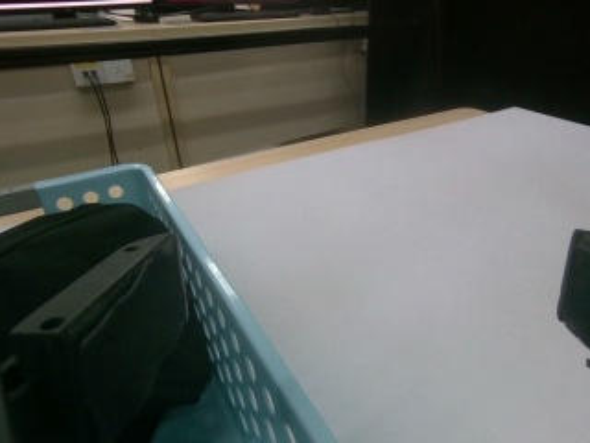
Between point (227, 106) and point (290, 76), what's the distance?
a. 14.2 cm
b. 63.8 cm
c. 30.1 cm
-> c. 30.1 cm
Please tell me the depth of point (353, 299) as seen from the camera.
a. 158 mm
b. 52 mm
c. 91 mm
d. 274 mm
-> d. 274 mm
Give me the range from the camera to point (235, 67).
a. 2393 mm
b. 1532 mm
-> b. 1532 mm
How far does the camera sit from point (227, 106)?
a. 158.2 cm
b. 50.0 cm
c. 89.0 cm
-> a. 158.2 cm
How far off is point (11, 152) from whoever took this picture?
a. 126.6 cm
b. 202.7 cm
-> a. 126.6 cm
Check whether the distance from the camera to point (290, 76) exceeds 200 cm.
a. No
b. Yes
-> a. No
